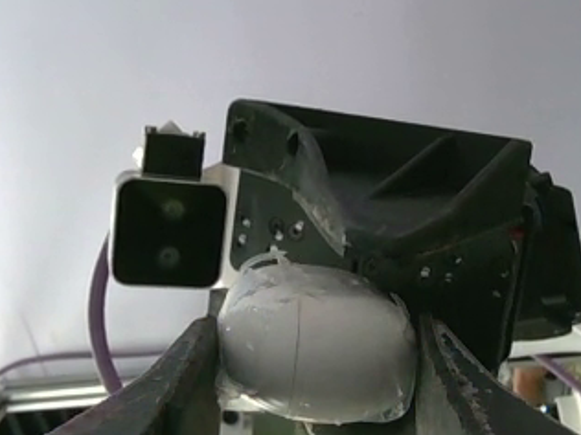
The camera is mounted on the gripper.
Comparing the spot at pixel (22, 112) and the case at (315, 336), the smaller distance from the camera belongs to the case at (315, 336).
The image puts the spot at pixel (166, 318) at a depth of 926 mm.
The distance between the lens and the spot at pixel (201, 210) is 280 mm.
The spot at pixel (466, 419) is at a depth of 90 mm.
